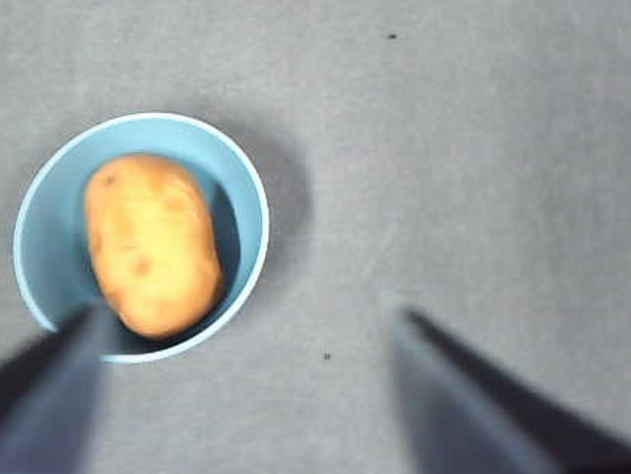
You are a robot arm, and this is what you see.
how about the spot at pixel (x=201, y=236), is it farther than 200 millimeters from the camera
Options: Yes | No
Yes

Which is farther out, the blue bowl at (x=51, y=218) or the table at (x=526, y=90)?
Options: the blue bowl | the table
the table

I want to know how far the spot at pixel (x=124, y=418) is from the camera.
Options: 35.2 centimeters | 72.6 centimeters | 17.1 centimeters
35.2 centimeters

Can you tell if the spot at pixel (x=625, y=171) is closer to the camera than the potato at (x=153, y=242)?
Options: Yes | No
No

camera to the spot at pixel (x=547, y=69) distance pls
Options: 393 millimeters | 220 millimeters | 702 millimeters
393 millimeters

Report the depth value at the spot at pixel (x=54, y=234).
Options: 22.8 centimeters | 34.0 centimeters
34.0 centimeters

